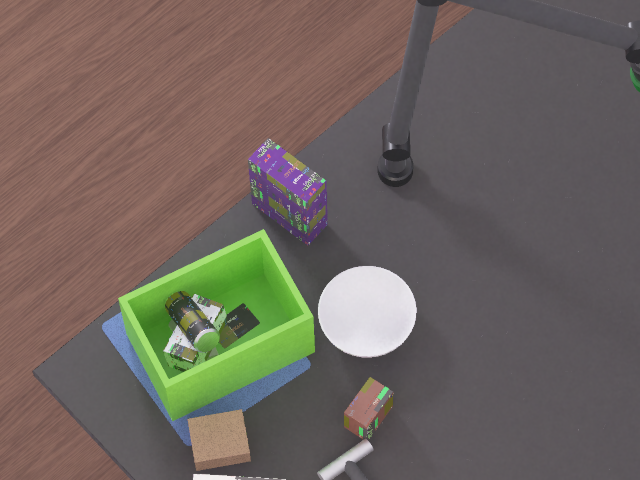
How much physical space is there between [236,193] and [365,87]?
1.357 feet

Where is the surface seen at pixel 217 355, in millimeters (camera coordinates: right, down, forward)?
(-192, 216, 4393)

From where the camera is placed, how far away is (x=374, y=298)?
448.5cm

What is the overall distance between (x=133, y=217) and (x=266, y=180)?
3.637 feet

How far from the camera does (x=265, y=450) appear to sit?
4.364 meters

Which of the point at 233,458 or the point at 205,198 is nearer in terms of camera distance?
the point at 233,458

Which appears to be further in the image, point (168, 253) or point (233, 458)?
point (168, 253)

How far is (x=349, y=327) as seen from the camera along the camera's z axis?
175.69 inches

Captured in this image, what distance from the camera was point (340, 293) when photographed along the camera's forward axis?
447.2 centimetres

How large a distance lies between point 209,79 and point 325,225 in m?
1.171

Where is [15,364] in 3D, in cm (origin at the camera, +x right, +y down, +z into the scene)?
(-69.0, 28.2, 532.7)

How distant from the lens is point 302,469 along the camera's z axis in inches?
171.16

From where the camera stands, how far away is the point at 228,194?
5.501 metres

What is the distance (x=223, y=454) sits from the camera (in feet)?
14.143

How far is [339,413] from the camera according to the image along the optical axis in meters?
4.393

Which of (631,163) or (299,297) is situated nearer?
(299,297)

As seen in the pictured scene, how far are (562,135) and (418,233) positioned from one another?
1.171 ft
